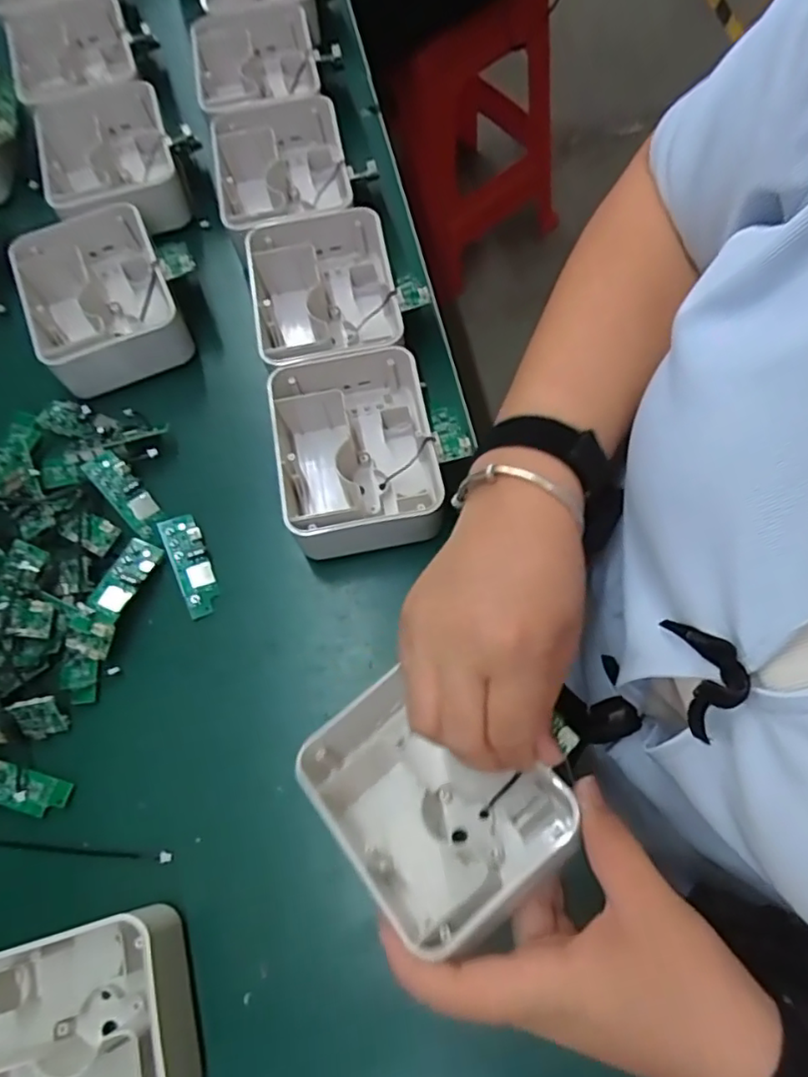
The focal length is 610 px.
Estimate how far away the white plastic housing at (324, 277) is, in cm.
45.8
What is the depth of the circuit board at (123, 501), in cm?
41.2
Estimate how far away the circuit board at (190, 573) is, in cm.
40.2
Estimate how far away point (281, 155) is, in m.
0.467
